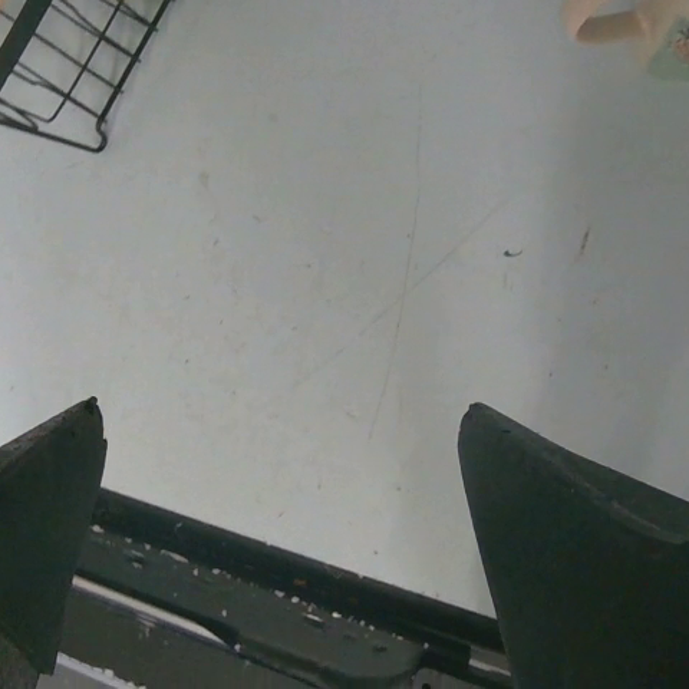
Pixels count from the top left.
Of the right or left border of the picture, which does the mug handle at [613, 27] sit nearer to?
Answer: right
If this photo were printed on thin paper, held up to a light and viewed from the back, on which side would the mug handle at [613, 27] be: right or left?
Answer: left
